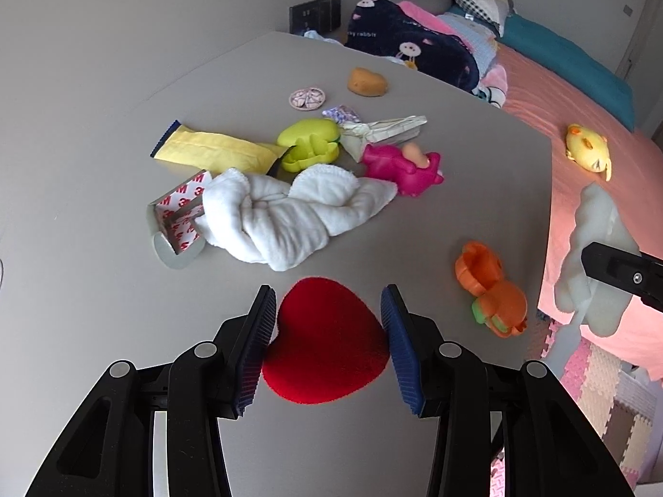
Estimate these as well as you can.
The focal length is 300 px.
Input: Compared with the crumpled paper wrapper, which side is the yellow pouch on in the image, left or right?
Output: Left.
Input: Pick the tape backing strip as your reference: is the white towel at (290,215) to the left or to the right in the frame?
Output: Right.
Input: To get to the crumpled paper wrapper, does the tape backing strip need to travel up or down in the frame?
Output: Up.
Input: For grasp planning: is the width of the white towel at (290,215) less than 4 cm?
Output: No.
